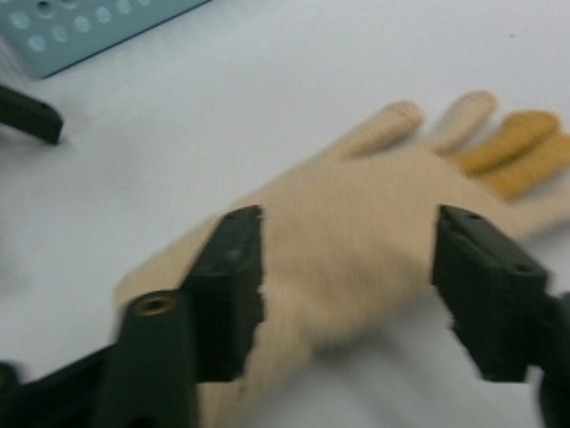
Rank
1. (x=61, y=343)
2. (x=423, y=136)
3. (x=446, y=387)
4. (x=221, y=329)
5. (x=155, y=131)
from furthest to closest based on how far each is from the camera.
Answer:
(x=155, y=131), (x=423, y=136), (x=61, y=343), (x=446, y=387), (x=221, y=329)

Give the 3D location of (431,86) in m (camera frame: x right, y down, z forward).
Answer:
(0.086, -0.075, 0.220)

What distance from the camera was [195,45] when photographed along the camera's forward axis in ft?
0.914

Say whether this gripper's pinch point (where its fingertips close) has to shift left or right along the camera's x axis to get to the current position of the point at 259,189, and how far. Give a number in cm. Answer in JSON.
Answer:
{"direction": "left", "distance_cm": 3.0}

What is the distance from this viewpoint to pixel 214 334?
0.072 meters

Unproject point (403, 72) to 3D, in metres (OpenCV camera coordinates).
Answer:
(0.073, -0.087, 0.231)

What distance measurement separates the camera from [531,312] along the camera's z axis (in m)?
0.066

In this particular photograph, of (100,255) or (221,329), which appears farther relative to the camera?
(100,255)

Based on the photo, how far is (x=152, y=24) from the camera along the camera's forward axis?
29.9 cm

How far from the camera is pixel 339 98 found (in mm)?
225

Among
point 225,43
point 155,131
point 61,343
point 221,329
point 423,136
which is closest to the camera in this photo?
point 221,329

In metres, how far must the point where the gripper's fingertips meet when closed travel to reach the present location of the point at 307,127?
0.117

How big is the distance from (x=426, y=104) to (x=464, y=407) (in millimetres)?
155

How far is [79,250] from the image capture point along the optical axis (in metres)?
0.189

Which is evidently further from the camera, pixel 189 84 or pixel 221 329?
pixel 189 84

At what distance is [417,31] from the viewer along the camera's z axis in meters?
0.254

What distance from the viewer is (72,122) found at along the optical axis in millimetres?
246

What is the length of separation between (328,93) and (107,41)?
0.172 metres

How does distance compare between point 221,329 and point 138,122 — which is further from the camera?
point 138,122

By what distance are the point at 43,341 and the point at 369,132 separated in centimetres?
17.3

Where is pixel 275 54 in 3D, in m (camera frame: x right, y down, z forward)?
(-0.006, -0.106, 0.259)

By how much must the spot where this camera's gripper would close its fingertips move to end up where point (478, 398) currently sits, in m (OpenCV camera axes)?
(0.046, 0.055, 0.012)

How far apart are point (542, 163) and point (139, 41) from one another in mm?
276

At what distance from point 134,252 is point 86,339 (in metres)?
0.041

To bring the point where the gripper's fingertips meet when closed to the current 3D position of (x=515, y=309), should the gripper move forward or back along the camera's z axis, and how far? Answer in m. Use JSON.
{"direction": "back", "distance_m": 0.045}

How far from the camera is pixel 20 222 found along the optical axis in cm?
20.4

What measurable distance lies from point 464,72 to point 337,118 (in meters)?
0.084
